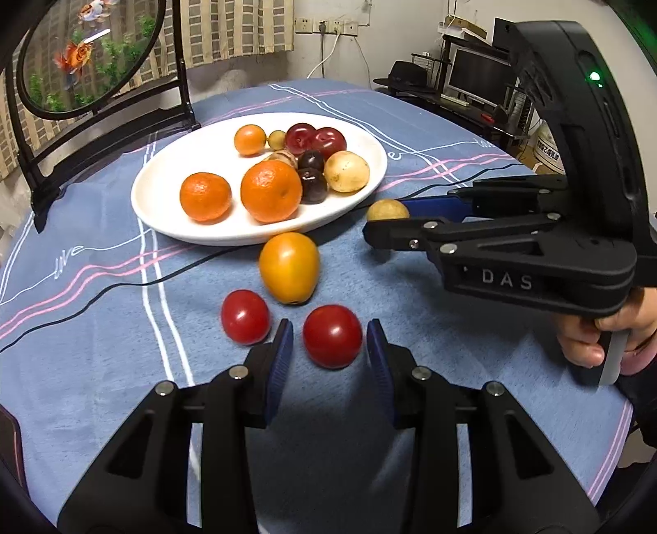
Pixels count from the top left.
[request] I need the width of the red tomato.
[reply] roughly 2.9cm
